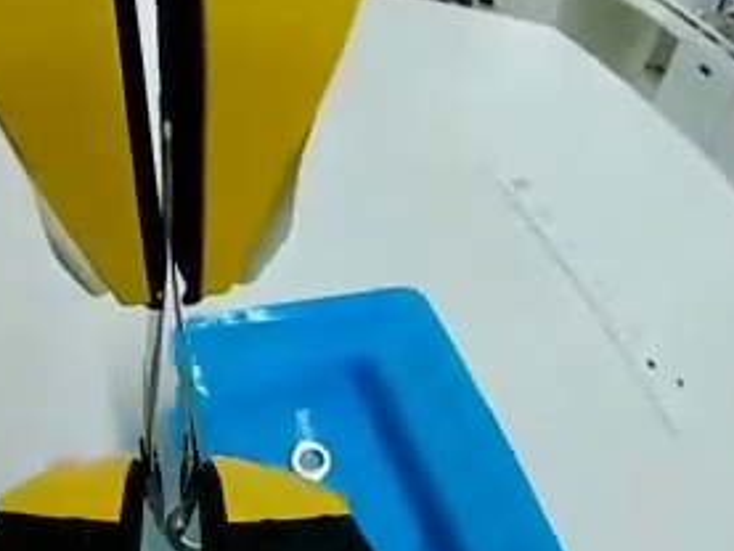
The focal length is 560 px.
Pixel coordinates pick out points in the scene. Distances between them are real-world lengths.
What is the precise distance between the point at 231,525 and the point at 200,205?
0.052 metres

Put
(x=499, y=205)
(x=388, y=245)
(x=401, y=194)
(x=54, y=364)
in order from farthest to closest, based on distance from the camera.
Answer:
(x=499, y=205), (x=401, y=194), (x=388, y=245), (x=54, y=364)

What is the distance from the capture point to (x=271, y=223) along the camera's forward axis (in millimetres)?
69

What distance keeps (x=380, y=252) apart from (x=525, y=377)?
0.124 metres

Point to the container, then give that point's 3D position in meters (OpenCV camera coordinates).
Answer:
[467,486], at (0.050, 0.093, 0.239)

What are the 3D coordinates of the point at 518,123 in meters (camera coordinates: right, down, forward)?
(0.176, -0.160, 0.600)

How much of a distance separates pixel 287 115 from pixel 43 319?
0.768ft

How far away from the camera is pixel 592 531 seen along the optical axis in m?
0.274

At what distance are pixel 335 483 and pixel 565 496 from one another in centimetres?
13.8

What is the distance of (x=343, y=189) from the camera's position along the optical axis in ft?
1.316

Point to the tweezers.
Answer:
[157, 369]

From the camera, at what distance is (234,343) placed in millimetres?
229

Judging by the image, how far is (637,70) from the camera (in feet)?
9.349

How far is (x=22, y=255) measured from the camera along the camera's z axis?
259 millimetres

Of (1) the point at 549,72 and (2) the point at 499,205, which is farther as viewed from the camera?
(1) the point at 549,72

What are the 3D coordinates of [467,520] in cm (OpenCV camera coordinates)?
(5.2, 10.9, 23.7)

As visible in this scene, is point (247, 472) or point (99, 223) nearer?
point (99, 223)

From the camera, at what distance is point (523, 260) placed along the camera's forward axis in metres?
0.417

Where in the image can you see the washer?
(314, 464)

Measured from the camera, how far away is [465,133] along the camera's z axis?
0.532 metres
